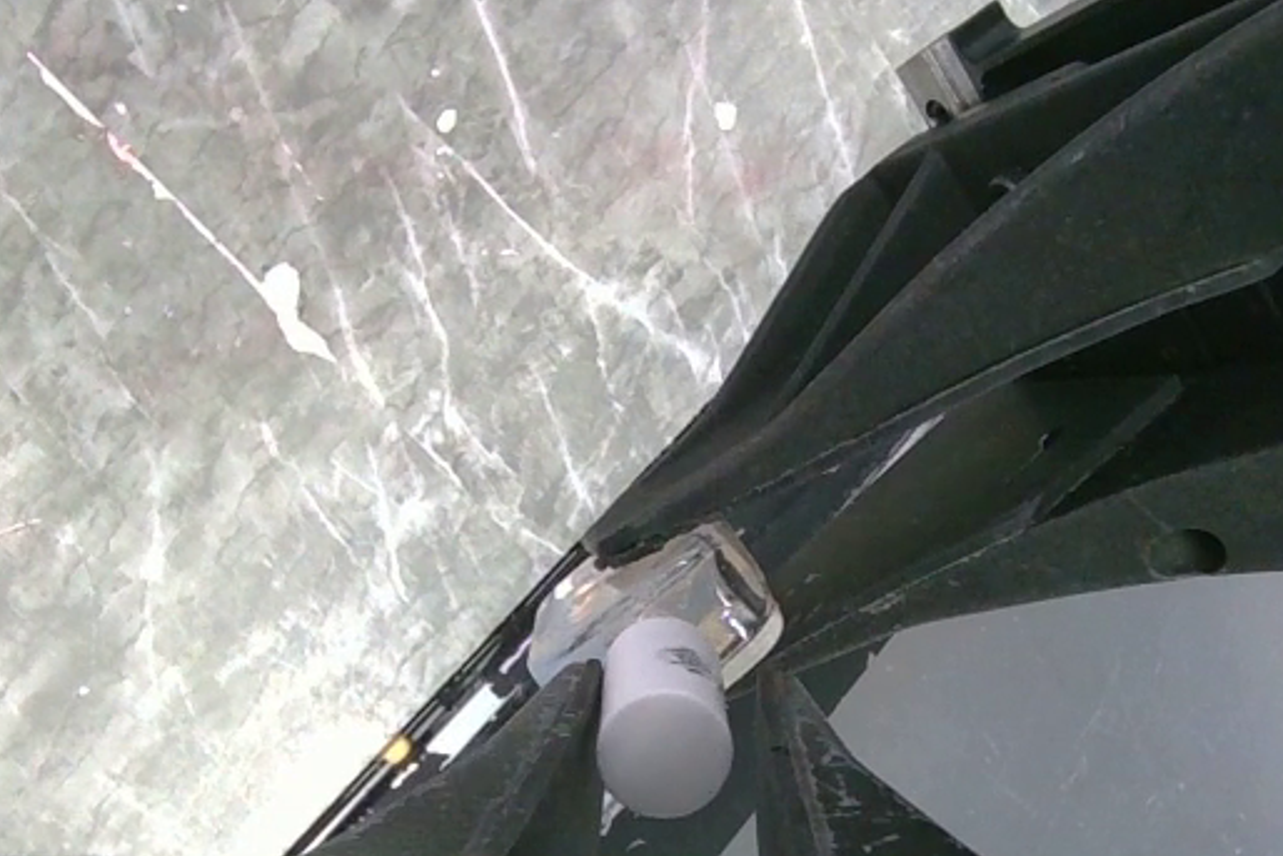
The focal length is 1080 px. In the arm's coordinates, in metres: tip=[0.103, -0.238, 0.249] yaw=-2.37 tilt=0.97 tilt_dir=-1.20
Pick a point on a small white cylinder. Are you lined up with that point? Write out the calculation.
Small white cylinder: pixel (662, 692)
Where the gripper would land if it went straight down: (360, 597)
Gap right in the picture ≈ -0.015 m, after correcting for the viewing angle (in raw pixels, the point is right of the landing spot)
Gap up in the picture ≈ 0.003 m
Picture right, in the arm's axes = (cos(yaw), sin(yaw)) = (cos(-2.37), sin(-2.37)) = (-0.717, -0.697)
Picture up, in the arm's axes = (-sin(yaw), cos(yaw)) = (0.697, -0.717)
Move = gap right × picture right + gap up × picture up = -0.015 × (-0.717, -0.697) + 0.003 × (0.697, -0.717) = (0.013, 0.008) m
Target = tip + move = (0.103, -0.238) + (0.013, 0.008) = (0.116, -0.230) m
Distance to move = √(0.013² + 0.008²) = 0.015 m
Lined up (within 0.02 m)? 0.015 < 0.02, so yes
